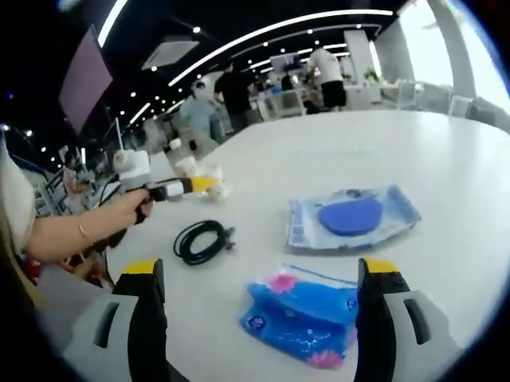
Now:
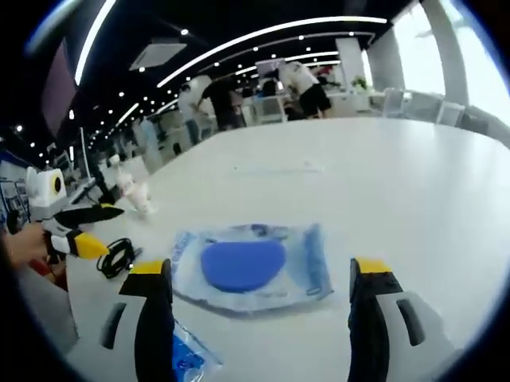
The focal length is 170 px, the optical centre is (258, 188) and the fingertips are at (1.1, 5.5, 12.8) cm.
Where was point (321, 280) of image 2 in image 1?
[413, 213]
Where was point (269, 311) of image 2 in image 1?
[388, 240]
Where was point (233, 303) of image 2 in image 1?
[366, 239]
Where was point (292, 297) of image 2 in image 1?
[400, 225]
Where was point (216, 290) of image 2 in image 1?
[344, 238]
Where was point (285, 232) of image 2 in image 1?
[375, 192]
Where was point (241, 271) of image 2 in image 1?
[359, 219]
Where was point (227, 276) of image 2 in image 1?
[352, 224]
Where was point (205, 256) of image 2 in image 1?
[325, 215]
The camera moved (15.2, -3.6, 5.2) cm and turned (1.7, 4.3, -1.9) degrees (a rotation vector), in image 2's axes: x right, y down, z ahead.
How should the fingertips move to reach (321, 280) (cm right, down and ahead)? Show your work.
Same point in image 1: (413, 213)
Lens distortion: too large to triangulate
Depth ≈ 12.9 cm
Right of the camera ≈ 5.8 cm
Down from the camera ≈ 8.4 cm
Offset = (right, down, depth) - fingertips = (5.8, 8.4, 12.9) - (1.1, 5.5, 12.8) = (4.7, 2.9, 0.1) cm
Between the fingers? no
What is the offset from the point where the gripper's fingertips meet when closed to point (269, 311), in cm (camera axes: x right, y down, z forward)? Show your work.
Same point in image 1: (388, 240)
Lens distortion: too large to triangulate
Depth ≈ 13.6 cm
Right of the camera ≈ 1.1 cm
Down from the camera ≈ 12.4 cm
Offset = (right, down, depth) - fingertips = (1.1, 12.4, 13.6) - (1.1, 5.5, 12.8) = (0.0, 6.9, 0.8) cm
Between the fingers? no
